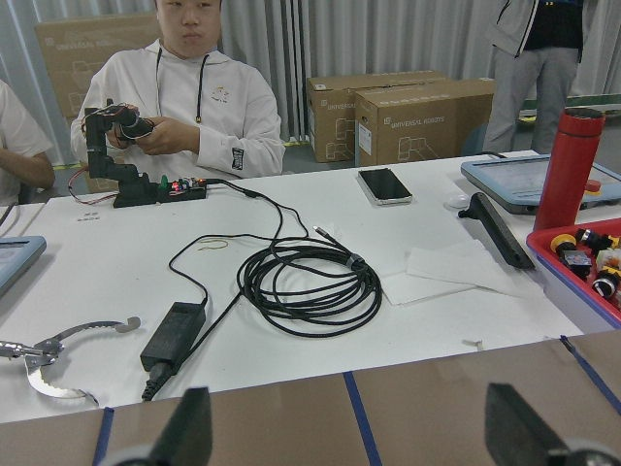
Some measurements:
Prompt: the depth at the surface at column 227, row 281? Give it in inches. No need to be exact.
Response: Roughly 29 in.

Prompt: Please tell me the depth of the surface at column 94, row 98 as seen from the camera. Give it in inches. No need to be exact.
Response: Roughly 50 in.

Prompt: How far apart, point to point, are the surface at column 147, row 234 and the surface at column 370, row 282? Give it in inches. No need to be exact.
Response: Roughly 18 in.

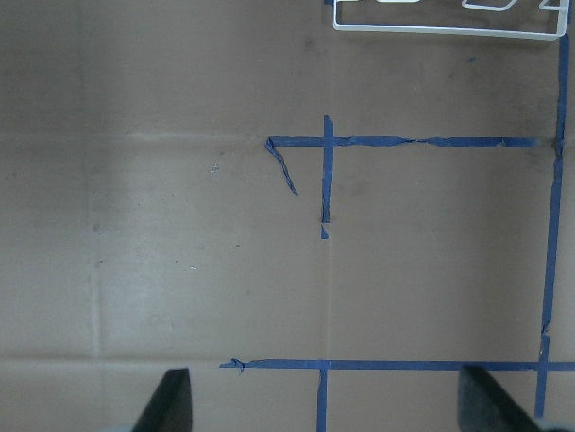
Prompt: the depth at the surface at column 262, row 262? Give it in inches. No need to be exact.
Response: Roughly 18 in.

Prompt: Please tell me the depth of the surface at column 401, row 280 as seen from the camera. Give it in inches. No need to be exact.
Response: Roughly 18 in.

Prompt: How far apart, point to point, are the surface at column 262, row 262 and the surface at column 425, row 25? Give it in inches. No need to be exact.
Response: Roughly 11 in.

